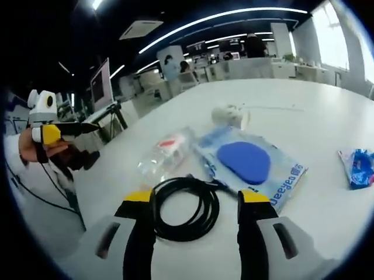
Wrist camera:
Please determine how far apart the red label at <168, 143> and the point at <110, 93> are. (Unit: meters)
0.48 meters.
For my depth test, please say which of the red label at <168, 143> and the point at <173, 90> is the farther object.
The point at <173, 90>.
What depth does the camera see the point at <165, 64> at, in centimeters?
318 centimeters.
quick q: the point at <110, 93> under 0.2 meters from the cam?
No.
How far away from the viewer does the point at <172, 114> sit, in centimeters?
55 centimeters.
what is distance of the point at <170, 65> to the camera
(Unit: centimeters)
312 centimeters.
